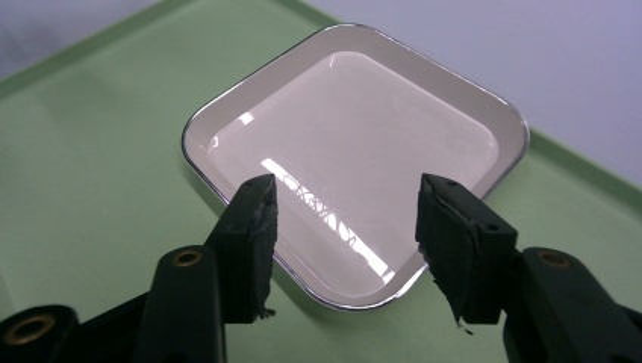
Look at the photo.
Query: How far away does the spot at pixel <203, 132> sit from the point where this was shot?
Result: 20.1 cm
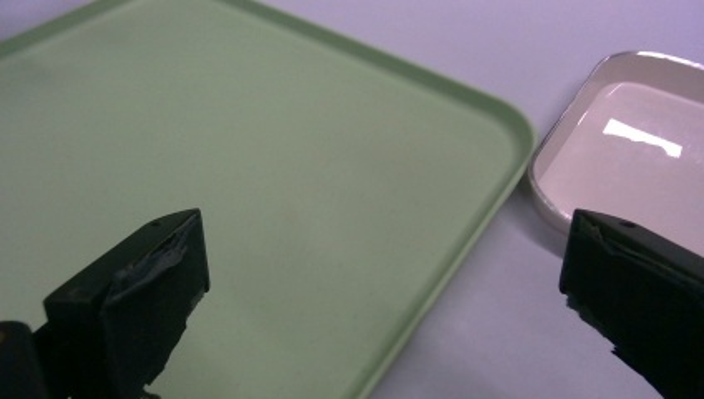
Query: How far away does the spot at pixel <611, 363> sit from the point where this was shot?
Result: 14.1 cm
